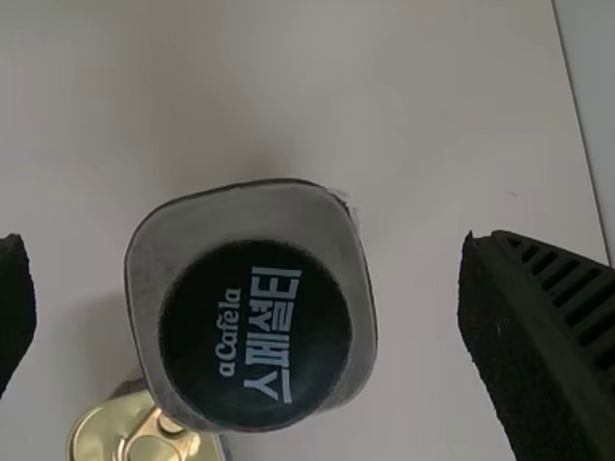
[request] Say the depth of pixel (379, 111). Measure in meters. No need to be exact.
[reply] 0.29 meters
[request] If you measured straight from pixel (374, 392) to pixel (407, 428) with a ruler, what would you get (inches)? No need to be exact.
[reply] 1 inch
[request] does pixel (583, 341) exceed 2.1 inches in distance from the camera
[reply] Yes
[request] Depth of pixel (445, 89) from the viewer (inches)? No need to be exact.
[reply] 12 inches
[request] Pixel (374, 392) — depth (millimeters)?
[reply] 292 millimeters
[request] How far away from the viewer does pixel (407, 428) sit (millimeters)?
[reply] 294 millimeters
